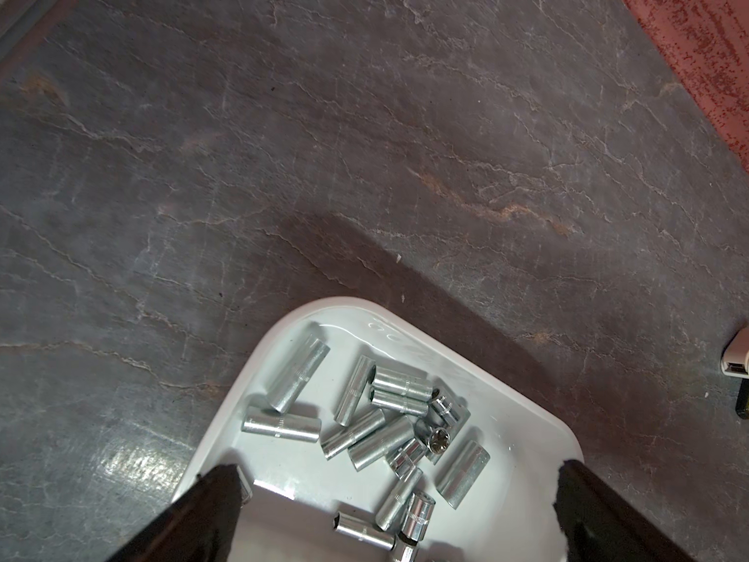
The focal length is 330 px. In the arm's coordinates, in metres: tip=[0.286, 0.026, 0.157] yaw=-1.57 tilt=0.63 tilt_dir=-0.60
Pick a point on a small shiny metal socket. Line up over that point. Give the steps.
Small shiny metal socket: at (284, 390)
Where the gripper would land: (317, 375)
Gap right in the picture ≈ -0.022 m
Gap up in the picture ≈ -0.008 m
Picture right, in the arm's axes = (cos(yaw), sin(yaw)) = (cos(-1.57), sin(-1.57)) = (0.001, -1.000)
Picture up, in the arm's axes = (-sin(yaw), cos(yaw)) = (1.000, 0.001)
Move = gap right * picture right + gap up * picture up = -0.022 * (0.001, -1.000) + (-0.008) * (1.000, 0.001) = (-0.008, 0.022) m
New position = tip + move = (0.286, 0.026) + (-0.008, 0.022) = (0.278, 0.048) m
Length of the move = sqrt((-0.008)^2 + 0.022^2) = 0.023 m
Lined up already (within 0.02 m)? 0.023 >= 0.02, so no
